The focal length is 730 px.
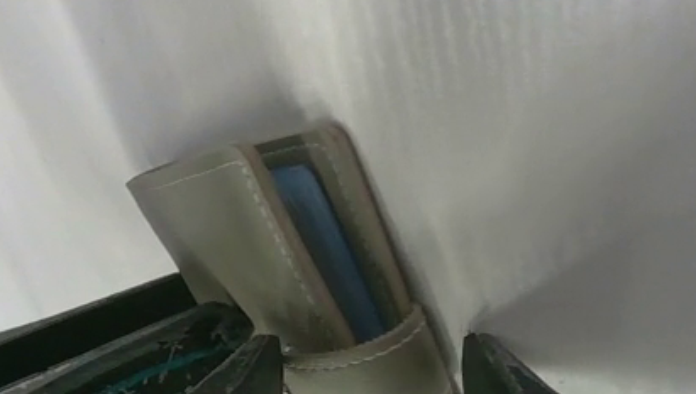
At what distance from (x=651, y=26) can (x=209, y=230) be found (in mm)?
106

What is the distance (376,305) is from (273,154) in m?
0.038

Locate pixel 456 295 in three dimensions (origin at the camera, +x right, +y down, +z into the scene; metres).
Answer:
(0.022, 0.020, 0.146)

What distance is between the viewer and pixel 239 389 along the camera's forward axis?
0.354ft

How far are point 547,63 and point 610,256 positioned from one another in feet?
0.106

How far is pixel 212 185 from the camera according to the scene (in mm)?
159

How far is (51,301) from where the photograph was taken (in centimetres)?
35.6

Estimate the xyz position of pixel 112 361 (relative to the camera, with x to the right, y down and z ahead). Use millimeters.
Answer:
(-53, 37, 164)

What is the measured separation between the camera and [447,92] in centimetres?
12.3

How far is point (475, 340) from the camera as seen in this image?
134 mm

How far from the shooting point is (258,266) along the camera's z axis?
0.522 feet

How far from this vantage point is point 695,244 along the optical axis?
0.104m

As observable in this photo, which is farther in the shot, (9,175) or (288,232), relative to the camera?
(9,175)

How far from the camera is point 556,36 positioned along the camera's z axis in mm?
105

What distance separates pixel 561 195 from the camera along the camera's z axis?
0.117 metres

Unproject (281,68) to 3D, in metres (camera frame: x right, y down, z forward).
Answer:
(-0.013, -0.025, 0.150)

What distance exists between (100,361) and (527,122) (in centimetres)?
10.8

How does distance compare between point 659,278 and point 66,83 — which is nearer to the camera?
point 659,278

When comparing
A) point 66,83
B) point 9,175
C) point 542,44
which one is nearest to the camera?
point 542,44

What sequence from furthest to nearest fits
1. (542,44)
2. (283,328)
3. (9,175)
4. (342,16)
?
(9,175) > (283,328) > (342,16) > (542,44)

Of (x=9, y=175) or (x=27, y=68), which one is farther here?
(x=9, y=175)

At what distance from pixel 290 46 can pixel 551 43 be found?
0.057m

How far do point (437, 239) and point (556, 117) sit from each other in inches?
1.57
